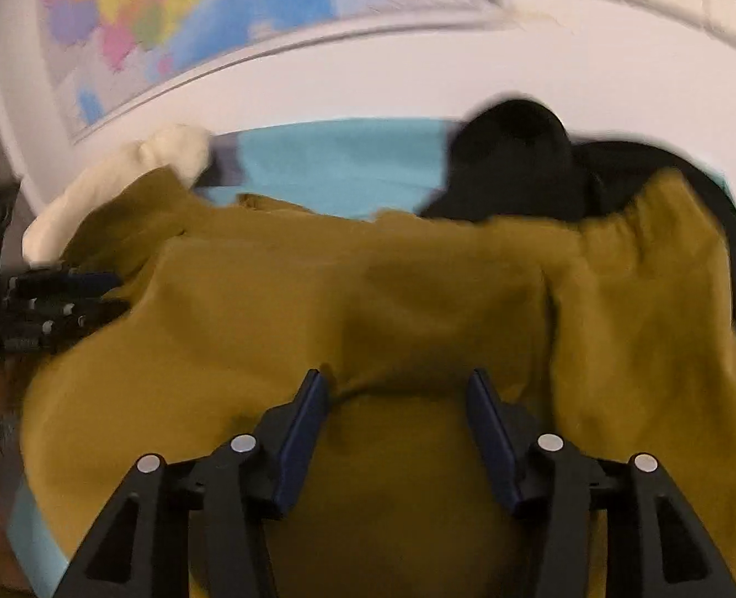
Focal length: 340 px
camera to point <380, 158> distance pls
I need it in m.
0.306 m

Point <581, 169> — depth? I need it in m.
0.168 m

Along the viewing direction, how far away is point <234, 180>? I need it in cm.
40.3 cm

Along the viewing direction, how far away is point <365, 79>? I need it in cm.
28.1 cm

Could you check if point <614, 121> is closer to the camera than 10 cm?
no

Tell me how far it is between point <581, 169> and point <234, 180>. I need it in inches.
15.5 in

